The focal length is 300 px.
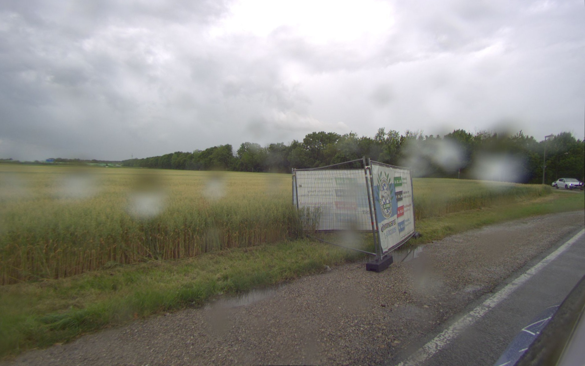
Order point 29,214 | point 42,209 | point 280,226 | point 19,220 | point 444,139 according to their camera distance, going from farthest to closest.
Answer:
point 444,139 → point 280,226 → point 42,209 → point 29,214 → point 19,220

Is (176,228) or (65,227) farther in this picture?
(176,228)

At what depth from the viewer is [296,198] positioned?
8.99 meters

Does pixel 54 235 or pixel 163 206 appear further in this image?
pixel 163 206

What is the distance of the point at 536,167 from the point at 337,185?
71.3m

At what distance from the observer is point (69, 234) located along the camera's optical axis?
508 centimetres

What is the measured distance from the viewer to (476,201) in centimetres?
1721

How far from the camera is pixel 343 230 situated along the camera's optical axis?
9.29 m

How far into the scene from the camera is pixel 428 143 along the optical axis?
258ft

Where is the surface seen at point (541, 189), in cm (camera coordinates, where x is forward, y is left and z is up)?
(2695, -2257, -82)

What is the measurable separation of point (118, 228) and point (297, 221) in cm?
432

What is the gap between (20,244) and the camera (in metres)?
4.84

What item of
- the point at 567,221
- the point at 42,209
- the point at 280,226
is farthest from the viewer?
the point at 567,221

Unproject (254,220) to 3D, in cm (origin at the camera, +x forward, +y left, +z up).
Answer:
(784, 88, -103)

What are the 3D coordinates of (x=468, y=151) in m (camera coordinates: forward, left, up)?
(67.85, -40.31, 5.98)

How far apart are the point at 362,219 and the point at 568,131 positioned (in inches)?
3061

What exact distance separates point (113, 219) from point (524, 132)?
95.9 meters

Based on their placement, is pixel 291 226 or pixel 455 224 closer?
pixel 291 226

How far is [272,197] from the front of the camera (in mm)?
10043

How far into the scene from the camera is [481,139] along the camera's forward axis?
2717 inches

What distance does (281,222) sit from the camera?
26.9ft

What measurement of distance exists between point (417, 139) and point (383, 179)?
79771mm

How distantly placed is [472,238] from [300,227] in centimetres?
481
